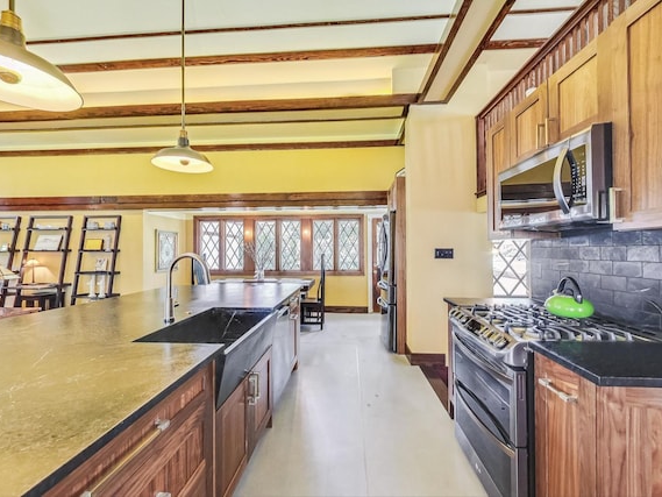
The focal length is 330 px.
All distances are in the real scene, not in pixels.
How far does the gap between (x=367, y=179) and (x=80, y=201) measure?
4314 mm

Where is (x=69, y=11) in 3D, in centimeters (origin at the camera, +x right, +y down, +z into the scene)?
(-201, -182, 254)

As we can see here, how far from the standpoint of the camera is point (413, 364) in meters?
3.47

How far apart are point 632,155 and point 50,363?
2.14m

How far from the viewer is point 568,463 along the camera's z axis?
116 centimetres

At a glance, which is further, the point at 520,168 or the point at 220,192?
the point at 220,192

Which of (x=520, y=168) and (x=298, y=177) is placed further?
(x=298, y=177)

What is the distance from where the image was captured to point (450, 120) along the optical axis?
353 centimetres

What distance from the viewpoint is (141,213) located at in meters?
5.59

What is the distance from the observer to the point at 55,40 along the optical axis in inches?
114

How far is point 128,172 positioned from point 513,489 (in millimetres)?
5619

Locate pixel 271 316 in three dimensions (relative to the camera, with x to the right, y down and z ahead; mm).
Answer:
(-383, 434, 2145)

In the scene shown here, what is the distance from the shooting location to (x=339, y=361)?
12.0ft

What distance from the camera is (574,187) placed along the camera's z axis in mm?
1401

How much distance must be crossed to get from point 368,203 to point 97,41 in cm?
335

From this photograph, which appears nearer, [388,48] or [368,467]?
[368,467]

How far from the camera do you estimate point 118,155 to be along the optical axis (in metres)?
4.97

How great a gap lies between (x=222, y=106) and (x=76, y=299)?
435 centimetres

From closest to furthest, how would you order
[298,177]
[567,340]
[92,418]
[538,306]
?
[92,418], [567,340], [538,306], [298,177]

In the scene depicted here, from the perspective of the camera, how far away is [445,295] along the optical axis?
350cm

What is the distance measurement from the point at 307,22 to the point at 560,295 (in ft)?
8.81

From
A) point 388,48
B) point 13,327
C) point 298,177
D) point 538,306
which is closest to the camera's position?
point 13,327

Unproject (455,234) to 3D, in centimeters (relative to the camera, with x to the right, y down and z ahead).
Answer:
(130, -15, 350)
